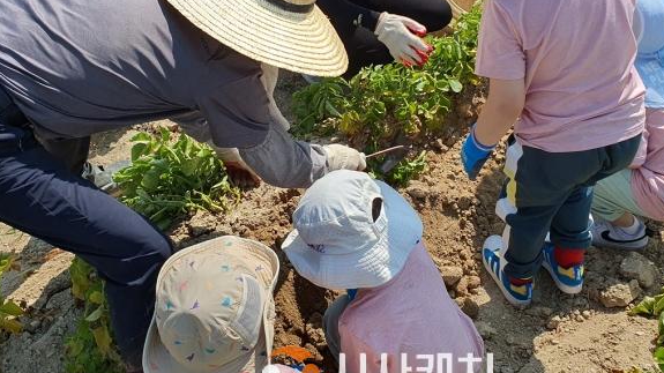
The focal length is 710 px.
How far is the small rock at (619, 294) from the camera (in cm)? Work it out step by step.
Endpoints: (599, 302), (638, 283)
Real size ≈ 17.0 cm
Size in the image = sqrt((638 - 599)^2 + (302 - 283)^2) = 43 px
Depth = focal length * real size / size in the image = 710 * 17.0 / 43 = 280.7 cm
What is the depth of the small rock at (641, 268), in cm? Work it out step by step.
Endpoints: (621, 260), (658, 280)
Real size ≈ 16.8 cm
Size in the image = sqrt((658 - 621)^2 + (280 - 260)^2) = 42 px
Depth = focal length * real size / size in the image = 710 * 16.8 / 42 = 284.0 cm
